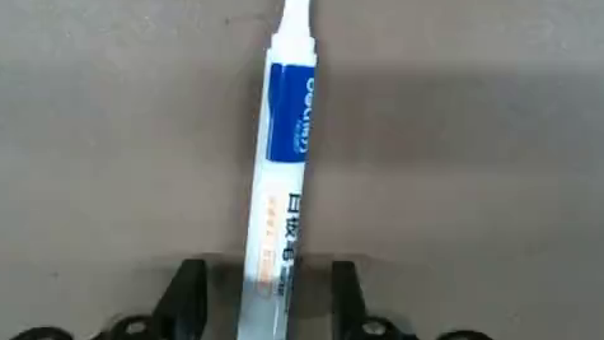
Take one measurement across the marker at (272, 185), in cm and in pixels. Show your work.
Real size ~ 1.5 cm
Endpoints: (253, 183), (302, 188)
Apparent size = sqrt((302 - 253)**2 + (188 - 183)**2) = 49 px
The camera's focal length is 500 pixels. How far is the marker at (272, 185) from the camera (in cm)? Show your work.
Depth = focal length * real size / apparent size = 500 * 1.5 / 49 = 15.3 cm
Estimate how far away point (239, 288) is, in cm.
16.2
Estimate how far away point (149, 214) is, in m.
0.158
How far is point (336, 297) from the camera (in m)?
0.127
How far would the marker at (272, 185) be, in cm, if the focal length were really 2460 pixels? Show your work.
Depth = focal length * real size / apparent size = 2460 * 1.5 / 49 = 75.3 cm
